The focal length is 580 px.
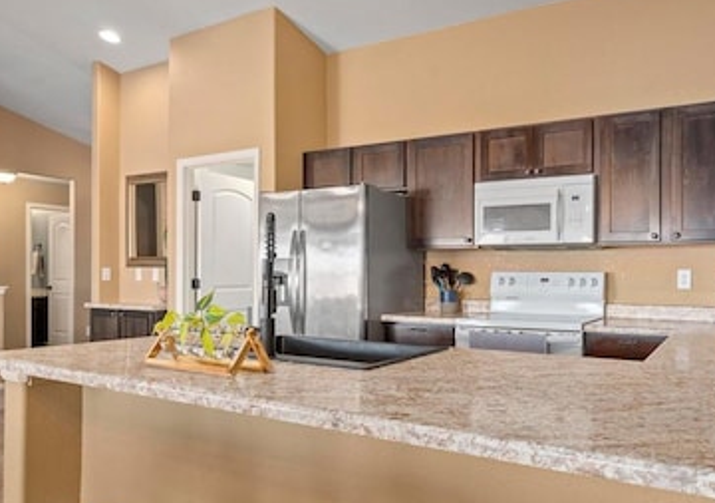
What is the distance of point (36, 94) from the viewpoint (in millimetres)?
6650

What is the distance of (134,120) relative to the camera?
592cm

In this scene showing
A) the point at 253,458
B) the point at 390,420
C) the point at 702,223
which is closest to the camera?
the point at 390,420

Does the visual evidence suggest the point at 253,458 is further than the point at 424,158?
No

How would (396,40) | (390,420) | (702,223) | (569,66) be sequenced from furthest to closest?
1. (396,40)
2. (569,66)
3. (702,223)
4. (390,420)

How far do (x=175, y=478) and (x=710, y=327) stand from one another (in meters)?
2.87

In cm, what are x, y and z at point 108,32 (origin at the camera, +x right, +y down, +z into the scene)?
(-206, -181, 525)

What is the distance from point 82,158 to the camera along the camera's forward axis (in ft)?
25.8

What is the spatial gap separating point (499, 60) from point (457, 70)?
31 centimetres

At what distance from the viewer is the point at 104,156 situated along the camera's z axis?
5.97m

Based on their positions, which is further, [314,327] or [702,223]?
[314,327]

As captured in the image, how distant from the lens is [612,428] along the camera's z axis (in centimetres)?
92

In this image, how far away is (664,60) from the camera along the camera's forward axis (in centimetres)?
348

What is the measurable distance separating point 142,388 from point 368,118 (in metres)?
3.56

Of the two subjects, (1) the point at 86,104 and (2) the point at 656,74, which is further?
(1) the point at 86,104

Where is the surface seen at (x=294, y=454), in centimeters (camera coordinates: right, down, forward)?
(-17, 59, 164)

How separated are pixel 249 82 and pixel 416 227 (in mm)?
1654

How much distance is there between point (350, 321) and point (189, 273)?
1710 millimetres

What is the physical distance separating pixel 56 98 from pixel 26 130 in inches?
34.4

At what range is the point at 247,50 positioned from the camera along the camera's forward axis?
4.48m

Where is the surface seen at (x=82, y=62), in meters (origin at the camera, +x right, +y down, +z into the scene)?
(-2.58, -1.77, 5.95)

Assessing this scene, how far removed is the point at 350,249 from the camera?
3748mm

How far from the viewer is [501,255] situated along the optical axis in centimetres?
398
